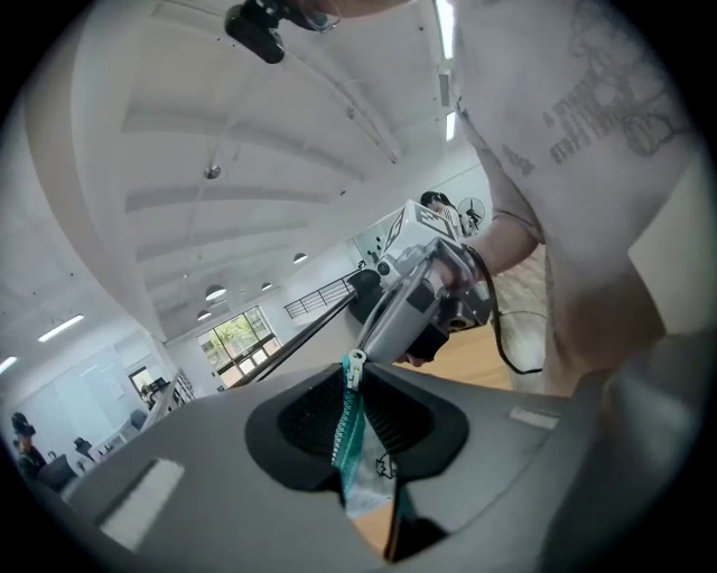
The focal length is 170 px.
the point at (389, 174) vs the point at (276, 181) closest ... The point at (276, 181)
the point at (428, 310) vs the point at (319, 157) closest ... The point at (428, 310)
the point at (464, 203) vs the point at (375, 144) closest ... The point at (375, 144)
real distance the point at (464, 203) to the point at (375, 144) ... 293 cm
